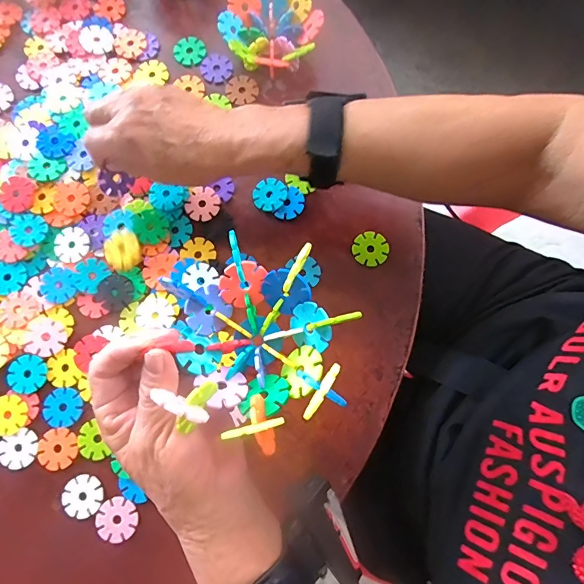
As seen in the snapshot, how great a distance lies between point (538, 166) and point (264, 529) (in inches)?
11.10

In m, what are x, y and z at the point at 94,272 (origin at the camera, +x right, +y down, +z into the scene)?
(-0.173, -0.017, 0.347)

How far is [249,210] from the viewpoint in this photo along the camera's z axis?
0.366 metres

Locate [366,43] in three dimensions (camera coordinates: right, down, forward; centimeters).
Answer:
(7.4, -24.6, 39.2)

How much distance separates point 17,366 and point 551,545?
39.0 cm

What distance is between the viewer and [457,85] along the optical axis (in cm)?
109.0

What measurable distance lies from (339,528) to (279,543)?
46 mm

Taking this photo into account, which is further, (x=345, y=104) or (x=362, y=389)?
(x=362, y=389)

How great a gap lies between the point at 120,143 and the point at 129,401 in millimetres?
171

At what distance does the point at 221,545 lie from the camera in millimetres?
225

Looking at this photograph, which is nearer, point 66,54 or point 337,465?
point 337,465

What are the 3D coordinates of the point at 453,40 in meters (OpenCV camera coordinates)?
(0.399, -0.621, 0.981)

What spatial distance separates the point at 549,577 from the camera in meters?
0.195

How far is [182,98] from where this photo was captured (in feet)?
0.932

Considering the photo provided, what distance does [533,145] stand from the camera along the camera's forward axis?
0.241 meters

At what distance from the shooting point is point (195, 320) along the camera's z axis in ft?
0.809

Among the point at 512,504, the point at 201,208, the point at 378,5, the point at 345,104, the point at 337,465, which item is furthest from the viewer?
the point at 378,5

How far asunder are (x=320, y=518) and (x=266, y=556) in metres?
0.046

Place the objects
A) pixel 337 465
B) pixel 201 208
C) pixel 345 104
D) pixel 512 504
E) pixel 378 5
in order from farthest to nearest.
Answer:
1. pixel 378 5
2. pixel 201 208
3. pixel 337 465
4. pixel 345 104
5. pixel 512 504

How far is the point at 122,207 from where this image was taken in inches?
14.15

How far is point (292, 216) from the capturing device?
1.186 feet

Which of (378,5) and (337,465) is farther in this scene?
(378,5)

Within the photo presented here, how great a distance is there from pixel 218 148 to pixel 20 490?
12.20 inches
